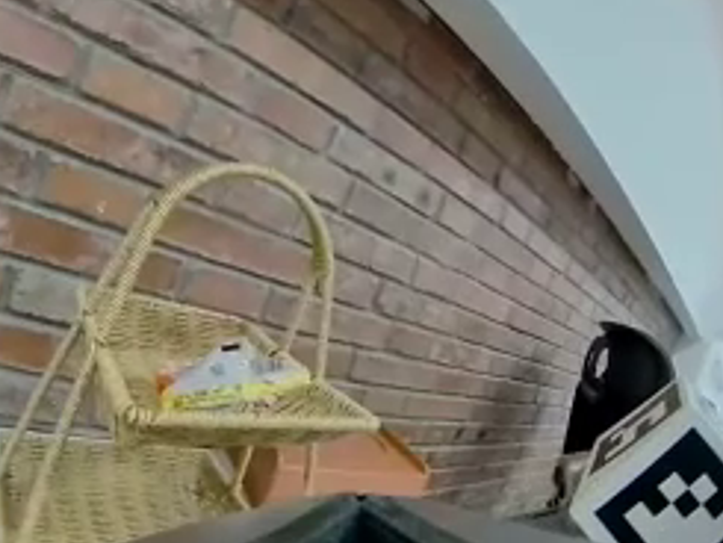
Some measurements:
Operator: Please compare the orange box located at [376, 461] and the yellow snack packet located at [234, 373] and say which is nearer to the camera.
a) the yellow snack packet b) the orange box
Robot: a
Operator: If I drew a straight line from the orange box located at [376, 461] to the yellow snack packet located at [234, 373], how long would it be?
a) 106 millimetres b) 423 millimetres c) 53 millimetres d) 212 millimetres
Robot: b
